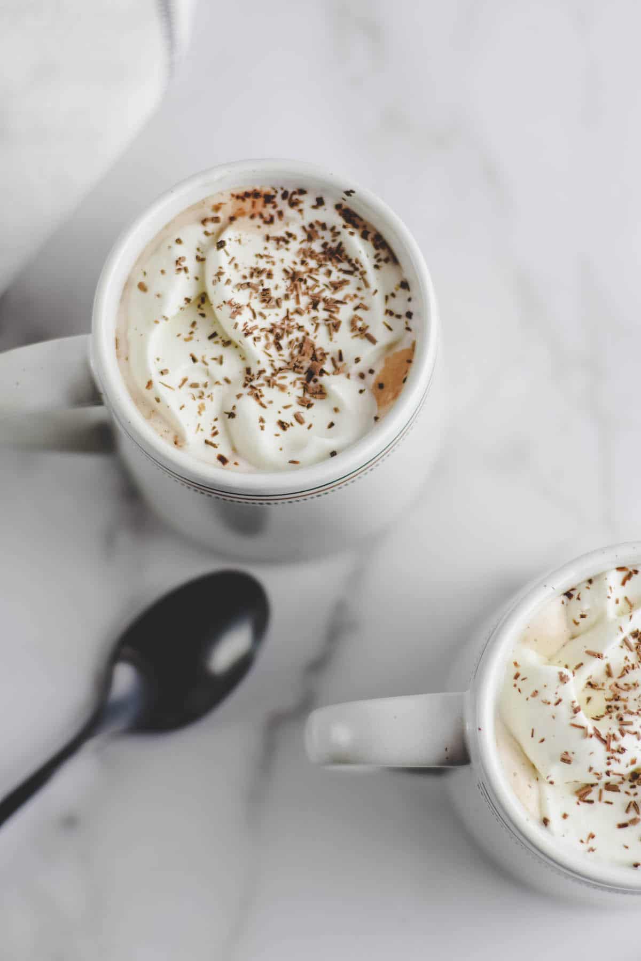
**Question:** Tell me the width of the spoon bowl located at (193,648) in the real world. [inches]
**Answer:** Roughly 1.3 inches.

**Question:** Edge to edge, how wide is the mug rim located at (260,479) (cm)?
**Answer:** roughly 8.5 centimetres

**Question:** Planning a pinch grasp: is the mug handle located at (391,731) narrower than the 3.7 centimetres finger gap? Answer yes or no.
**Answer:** Yes

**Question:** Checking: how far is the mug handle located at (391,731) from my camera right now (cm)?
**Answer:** That's 36.2 centimetres.

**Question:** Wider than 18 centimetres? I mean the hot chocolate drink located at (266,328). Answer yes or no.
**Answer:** No

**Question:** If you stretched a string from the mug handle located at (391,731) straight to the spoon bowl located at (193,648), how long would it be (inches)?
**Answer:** Close to 3.5 inches.

